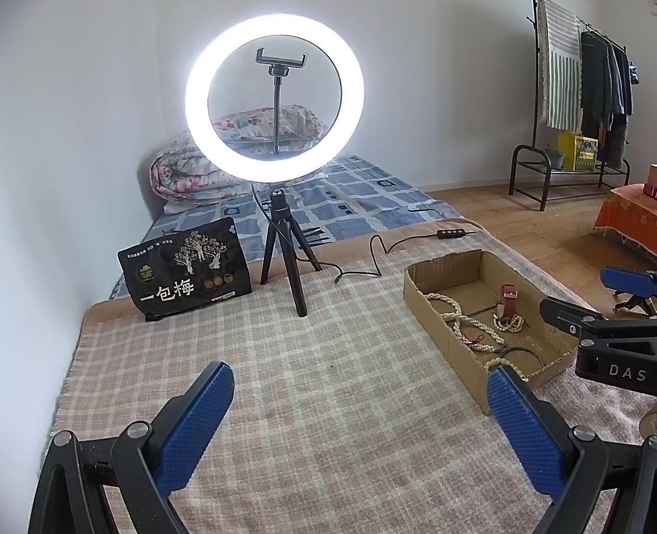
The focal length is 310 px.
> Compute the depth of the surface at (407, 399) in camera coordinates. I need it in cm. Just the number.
33.0
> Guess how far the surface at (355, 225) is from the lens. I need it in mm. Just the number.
797
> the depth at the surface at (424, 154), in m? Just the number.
1.768
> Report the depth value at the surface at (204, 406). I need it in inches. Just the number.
3.3
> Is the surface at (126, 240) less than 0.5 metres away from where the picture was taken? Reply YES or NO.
NO
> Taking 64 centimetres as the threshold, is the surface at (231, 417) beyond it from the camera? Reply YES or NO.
NO
